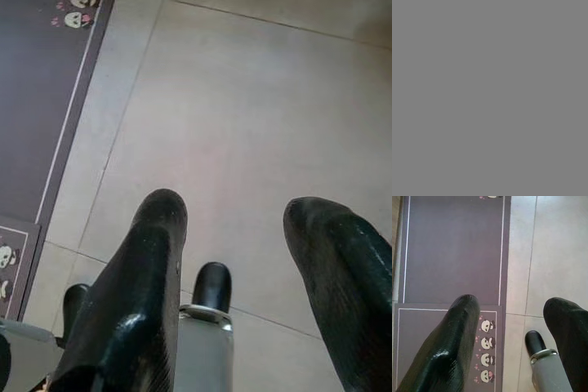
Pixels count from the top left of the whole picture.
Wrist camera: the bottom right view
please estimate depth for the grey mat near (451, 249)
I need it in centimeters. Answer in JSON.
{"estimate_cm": 69.6}
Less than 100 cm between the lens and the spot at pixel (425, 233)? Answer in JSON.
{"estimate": true}
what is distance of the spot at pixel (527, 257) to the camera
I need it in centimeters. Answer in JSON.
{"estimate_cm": 65.0}
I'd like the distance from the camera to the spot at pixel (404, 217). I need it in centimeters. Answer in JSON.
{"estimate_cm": 73.4}
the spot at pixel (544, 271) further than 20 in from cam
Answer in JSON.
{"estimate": true}
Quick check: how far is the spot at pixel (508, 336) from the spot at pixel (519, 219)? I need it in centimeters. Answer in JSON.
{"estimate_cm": 46.7}
